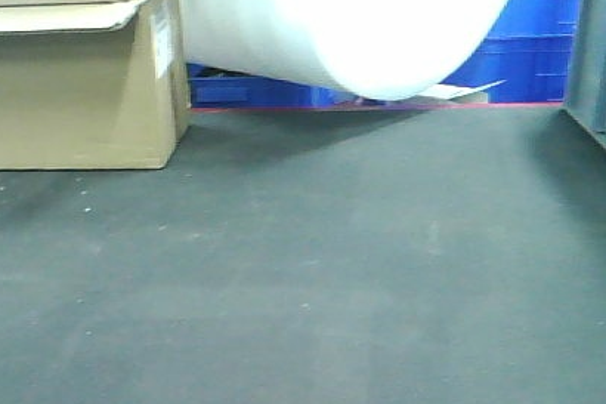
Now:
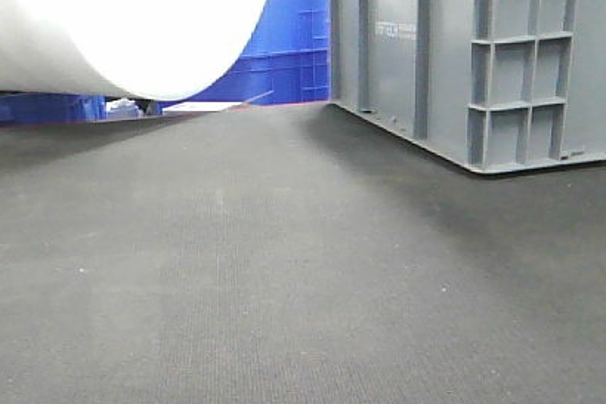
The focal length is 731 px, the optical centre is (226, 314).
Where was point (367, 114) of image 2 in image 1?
[601, 136]
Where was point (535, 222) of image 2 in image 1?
out of view
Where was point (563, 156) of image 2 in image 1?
out of view
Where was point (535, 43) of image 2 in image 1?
out of view
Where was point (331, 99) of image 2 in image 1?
[565, 106]
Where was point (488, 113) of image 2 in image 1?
out of view
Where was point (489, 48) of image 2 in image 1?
out of view
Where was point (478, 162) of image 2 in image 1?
out of view
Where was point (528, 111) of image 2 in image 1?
out of view
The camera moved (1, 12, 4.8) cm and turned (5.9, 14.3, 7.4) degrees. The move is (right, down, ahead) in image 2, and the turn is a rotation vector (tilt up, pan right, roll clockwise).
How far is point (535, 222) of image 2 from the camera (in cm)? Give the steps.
In image 1: out of view, so can't triangulate
Depth ≈ 65.4 cm
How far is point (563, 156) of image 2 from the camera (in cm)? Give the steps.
In image 1: out of view, so can't triangulate
Depth ≈ 77.6 cm
